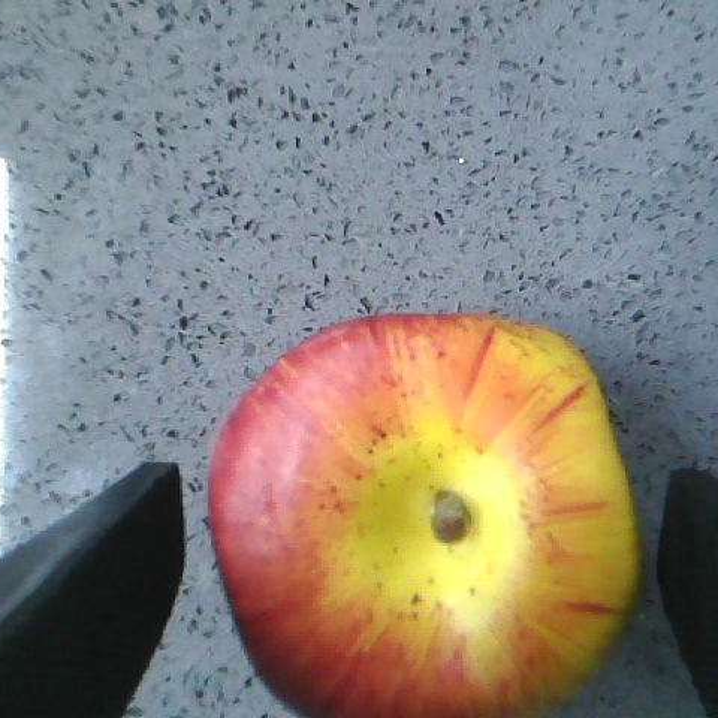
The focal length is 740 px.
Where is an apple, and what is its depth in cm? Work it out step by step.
Location: (424, 540)
Opposite edges: (210, 515), (633, 515)
Apparent span = 633 − 210 = 423 px
Real span ≈ 5.9 cm
Depth = focal length × real span / apparent span = 740 × 5.9 / 423 = 10.3 cm
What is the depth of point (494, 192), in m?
0.169
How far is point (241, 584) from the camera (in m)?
0.102
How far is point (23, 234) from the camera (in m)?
0.164
